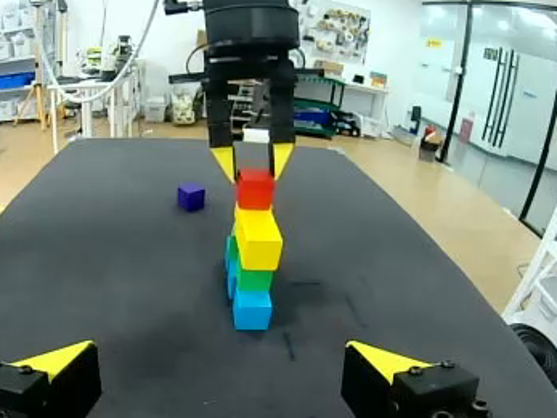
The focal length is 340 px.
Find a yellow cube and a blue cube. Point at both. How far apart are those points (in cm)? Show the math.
Yellow cube: at (260, 243), depth ≈ 27.3 cm
Blue cube: at (252, 307), depth ≈ 28.9 cm
Offset in the image plane ≈ 5.7 cm
Depth offset = 28.9 - 27.3 = 1.6 cm
Distance = sqrt(offset in the image plane^2 + depth offset^2) = sqrt(5.7^2 + 1.6^2) = 5.9 cm
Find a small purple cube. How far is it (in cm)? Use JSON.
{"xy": [188, 192], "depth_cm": 47.7}
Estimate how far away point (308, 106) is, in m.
3.93
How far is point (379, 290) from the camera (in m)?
0.36
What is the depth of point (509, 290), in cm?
156.6
